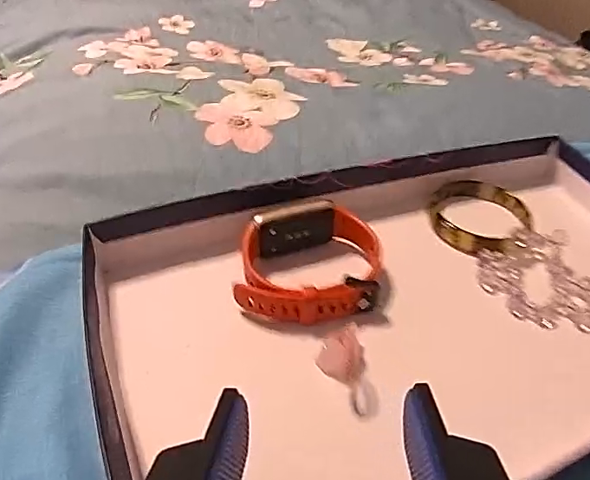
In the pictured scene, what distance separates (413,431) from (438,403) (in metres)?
0.105

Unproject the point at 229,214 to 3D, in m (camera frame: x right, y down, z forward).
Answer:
(-0.033, -0.013, 0.268)

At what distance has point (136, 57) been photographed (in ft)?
2.036

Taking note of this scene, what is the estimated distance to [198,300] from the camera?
246mm

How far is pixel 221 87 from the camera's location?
1.807 feet

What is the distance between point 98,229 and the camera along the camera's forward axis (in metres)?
0.247

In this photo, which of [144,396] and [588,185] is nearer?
[144,396]

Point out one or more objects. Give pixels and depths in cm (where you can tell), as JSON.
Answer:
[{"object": "orange watch", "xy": [308, 262], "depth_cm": 26.6}, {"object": "gold-brown bangle", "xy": [479, 219]}, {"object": "tray", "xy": [109, 366]}]

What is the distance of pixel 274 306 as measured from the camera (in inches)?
8.98

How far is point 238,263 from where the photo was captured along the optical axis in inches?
10.44

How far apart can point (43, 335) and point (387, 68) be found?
64.9cm

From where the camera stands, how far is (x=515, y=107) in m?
0.622

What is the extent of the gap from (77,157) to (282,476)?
0.364 meters

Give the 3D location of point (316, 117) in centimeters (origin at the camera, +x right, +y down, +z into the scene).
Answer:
(2.1, -12.3, 52.5)

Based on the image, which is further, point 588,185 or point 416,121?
point 416,121

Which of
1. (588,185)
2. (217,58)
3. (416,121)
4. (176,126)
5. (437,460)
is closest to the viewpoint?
(437,460)

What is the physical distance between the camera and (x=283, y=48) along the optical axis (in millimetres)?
793

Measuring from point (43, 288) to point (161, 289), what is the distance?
0.062 meters
